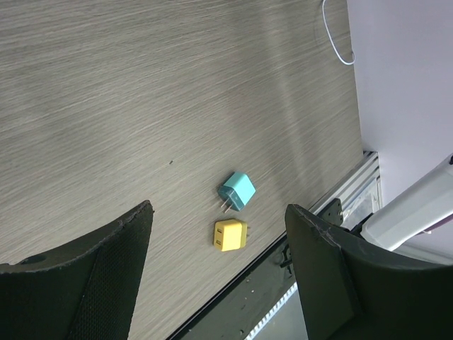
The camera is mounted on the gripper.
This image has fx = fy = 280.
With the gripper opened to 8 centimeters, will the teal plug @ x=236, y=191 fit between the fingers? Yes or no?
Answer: Yes
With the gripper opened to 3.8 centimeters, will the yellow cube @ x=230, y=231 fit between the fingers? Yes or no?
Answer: No
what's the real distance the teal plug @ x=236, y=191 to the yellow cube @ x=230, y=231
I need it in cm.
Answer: My estimate is 6.0 centimeters.
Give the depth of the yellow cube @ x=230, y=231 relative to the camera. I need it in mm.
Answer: Roughly 407 millimeters from the viewpoint.
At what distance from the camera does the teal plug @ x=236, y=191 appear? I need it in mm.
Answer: Close to 402 millimeters.
